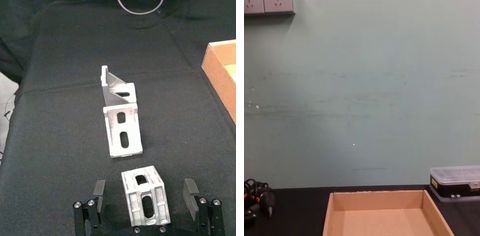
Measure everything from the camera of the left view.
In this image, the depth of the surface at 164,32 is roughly three hundred forty-six millimetres.
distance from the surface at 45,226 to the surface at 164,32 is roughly three hundred forty millimetres
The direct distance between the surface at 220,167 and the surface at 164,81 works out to one hundred thirty-eight millimetres.
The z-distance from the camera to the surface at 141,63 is three hundred two millimetres.
